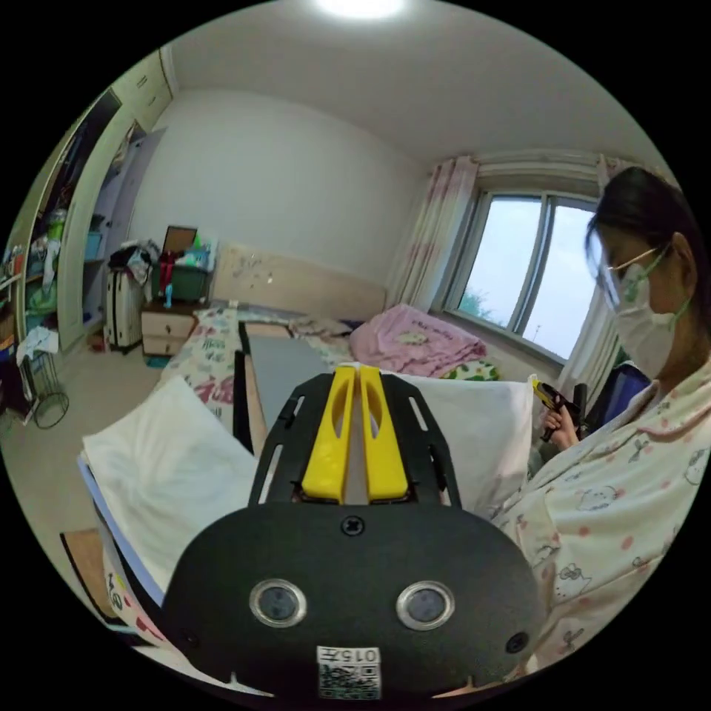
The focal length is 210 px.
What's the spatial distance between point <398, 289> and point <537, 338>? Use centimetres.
The actual distance between point <398, 289> and point <537, 338> is close to 217.6 centimetres.
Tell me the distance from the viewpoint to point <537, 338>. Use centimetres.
Along the camera's viewing axis, point <537, 338> is 184.3 centimetres out.
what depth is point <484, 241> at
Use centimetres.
Point <484, 241> sits 238.4 centimetres from the camera.
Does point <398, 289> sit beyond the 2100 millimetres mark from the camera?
Yes
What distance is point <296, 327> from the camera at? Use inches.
The camera is separated from point <296, 327> by 92.5 inches.
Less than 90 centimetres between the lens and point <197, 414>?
Yes
